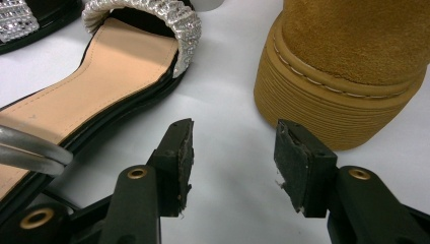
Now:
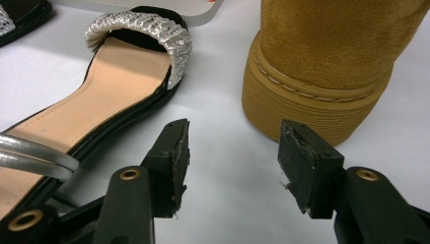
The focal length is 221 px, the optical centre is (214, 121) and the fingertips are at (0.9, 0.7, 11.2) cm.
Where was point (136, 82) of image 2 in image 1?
[138, 68]
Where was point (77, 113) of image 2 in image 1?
[72, 99]
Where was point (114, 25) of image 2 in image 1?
[116, 3]
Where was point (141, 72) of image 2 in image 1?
[144, 57]
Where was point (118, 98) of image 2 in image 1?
[118, 84]
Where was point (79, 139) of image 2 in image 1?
[73, 129]
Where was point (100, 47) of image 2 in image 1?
[100, 28]
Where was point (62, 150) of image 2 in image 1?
[53, 141]
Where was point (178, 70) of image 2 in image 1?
[186, 57]
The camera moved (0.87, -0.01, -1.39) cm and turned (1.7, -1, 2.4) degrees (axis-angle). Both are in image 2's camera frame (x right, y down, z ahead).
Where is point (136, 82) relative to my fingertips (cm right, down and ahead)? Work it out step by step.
In image 1: (138, 68)
Lens distortion: small
With the camera's turn undone = (138, 68) rotated by (-1.7, 1, -2.4) degrees = (141, 78)
Disparity in x = 141 − 136 = 5 px, too small to triangulate
Depth by eye ≈ 17.1 cm
Right of the camera = (x − centre x) × depth / focal length = (136 − 214) × 17.1 / 221 = -6.0 cm
Down from the camera = (y − centre y) × depth / focal length = (82 − 121) × 17.1 / 221 = -3.0 cm
From the fingertips = (right, down, depth) − fingertips = (-6.0, -3.0, 17.1) − (0.9, 0.7, 11.2) = (-6.9, -3.7, 5.9) cm
Between the fingers? no
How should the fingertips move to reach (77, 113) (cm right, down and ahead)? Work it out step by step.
In image 1: (72, 99)
Lens distortion: small
With the camera's turn undone = (72, 99) rotated by (-1.7, 1, -2.4) degrees = (77, 112)
Disparity in y = 112 − 113 = -1 px, too small to triangulate
Depth by eye ≈ 13.6 cm
Right of the camera = (x − centre x) × depth / focal length = (77 − 214) × 13.6 / 221 = -8.4 cm
Down from the camera = (y − centre y) × depth / focal length = (113 − 121) × 13.6 / 221 = -0.5 cm
From the fingertips = (right, down, depth) − fingertips = (-8.4, -0.5, 13.6) − (0.9, 0.7, 11.2) = (-9.3, -1.2, 2.4) cm
Between the fingers? no
